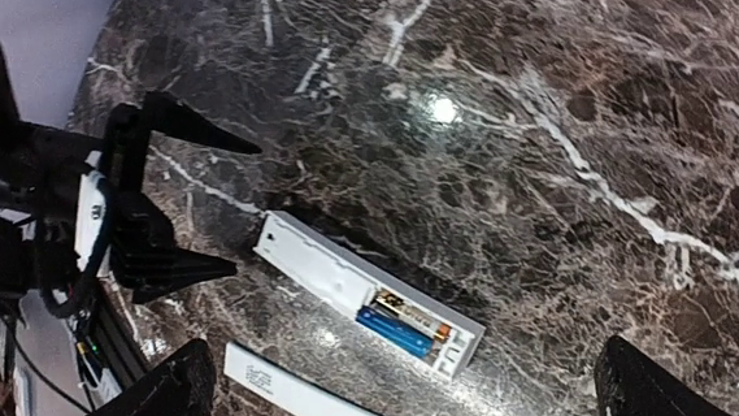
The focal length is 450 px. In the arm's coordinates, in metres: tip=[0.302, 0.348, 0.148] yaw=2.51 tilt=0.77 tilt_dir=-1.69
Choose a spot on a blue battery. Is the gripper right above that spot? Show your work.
Blue battery: at (394, 330)
Spot straight below the gripper: (521, 294)
Gap right in the image ≈ -0.062 m
Gap up in the image ≈ -0.018 m
Image right, in the arm's axes = (cos(yaw), sin(yaw)) = (cos(2.51), sin(2.51)) = (-0.807, 0.590)
Image up, in the arm's axes = (-sin(yaw), cos(yaw)) = (-0.590, -0.807)
Move = gap right * image right + gap up * image up = -0.062 * (-0.807, 0.590) + (-0.018) * (-0.590, -0.807) = (0.061, -0.022) m
Target = tip + move = (0.302, 0.348) + (0.061, -0.022) = (0.363, 0.326) m
Distance to move = sqrt(0.061^2 + (-0.022)^2) = 0.065 m
Lined up (within 0.02 m)? 0.065 >= 0.02, so no
